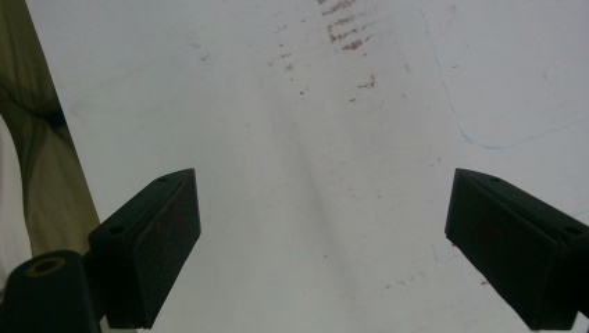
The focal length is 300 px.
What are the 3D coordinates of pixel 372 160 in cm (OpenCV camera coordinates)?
(6.4, -0.5, 24.4)

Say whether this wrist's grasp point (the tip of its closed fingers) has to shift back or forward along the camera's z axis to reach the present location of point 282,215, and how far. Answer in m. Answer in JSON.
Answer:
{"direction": "forward", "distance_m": 0.132}

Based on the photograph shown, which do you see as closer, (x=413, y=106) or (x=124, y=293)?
(x=124, y=293)

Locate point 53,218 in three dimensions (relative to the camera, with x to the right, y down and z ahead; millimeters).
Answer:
(-268, 59, 334)

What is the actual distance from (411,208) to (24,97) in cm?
46.5

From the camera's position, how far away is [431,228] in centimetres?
24.6

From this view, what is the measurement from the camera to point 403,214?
0.805ft

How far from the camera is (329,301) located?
0.25 meters

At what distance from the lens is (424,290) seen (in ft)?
0.81

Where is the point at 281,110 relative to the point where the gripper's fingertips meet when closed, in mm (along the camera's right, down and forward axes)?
(-19, -51, 131)

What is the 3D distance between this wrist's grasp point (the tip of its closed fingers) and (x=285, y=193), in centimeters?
13.4

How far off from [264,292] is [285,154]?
0.11 m

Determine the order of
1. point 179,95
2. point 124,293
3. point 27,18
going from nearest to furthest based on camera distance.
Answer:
point 124,293, point 179,95, point 27,18

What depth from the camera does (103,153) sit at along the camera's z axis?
0.24 metres

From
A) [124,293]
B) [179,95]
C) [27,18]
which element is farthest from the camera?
[27,18]

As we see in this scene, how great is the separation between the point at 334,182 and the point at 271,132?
0.06m

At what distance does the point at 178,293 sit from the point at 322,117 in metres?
0.18

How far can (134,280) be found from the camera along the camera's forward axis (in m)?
0.06

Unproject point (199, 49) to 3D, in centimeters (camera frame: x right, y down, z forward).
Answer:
(-7.6, -9.4, 24.2)

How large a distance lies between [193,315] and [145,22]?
240 mm

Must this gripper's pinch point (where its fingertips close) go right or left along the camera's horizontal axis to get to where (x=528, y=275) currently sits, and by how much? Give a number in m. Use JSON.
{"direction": "right", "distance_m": 0.044}

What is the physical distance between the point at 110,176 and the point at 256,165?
0.389 ft

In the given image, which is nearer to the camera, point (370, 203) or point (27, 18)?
point (370, 203)

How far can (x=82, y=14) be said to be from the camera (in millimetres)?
240

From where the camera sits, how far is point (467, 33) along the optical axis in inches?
9.59

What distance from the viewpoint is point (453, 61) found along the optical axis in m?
0.24
